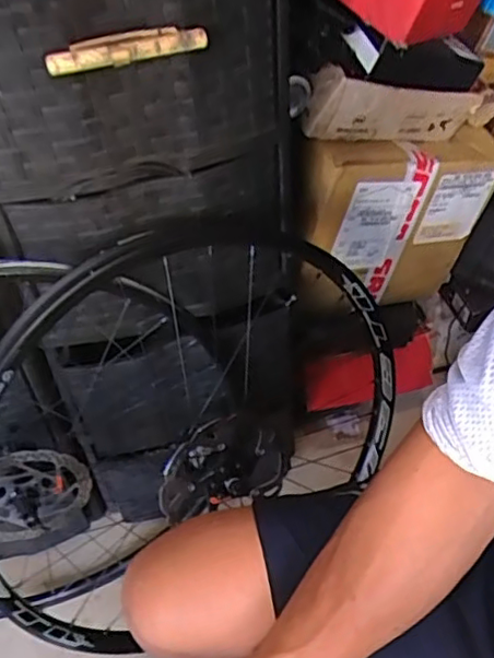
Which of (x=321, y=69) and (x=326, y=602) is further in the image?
(x=321, y=69)

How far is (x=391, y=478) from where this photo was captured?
0.41 meters

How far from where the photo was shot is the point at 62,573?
101.7 centimetres

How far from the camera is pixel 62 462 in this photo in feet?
2.64

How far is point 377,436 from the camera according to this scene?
3.230ft

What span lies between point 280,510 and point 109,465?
47.9cm

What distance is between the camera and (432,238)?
1.00m

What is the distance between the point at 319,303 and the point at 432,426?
0.60 m

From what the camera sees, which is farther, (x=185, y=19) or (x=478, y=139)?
(x=478, y=139)

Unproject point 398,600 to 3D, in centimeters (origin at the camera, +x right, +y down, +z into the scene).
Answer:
(9.7, 17.4, 40.6)

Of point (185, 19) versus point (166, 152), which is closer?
point (185, 19)

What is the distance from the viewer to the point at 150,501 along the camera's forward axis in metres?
1.01

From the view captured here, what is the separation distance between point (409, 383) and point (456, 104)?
0.47 metres

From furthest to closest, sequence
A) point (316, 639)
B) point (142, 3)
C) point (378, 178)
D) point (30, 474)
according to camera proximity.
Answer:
point (378, 178)
point (30, 474)
point (142, 3)
point (316, 639)

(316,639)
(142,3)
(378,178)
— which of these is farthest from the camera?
(378,178)

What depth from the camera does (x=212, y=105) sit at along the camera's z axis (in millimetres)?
692

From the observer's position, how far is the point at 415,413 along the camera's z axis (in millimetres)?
1184

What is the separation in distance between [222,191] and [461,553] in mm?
485

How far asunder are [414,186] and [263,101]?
285 millimetres

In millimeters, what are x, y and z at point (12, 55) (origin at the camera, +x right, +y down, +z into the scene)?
(-199, -231, 617)

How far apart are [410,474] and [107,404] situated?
1.730 feet

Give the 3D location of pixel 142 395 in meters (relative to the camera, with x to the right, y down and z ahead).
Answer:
(-0.135, 0.088, 0.875)

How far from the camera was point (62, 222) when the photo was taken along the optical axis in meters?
0.73
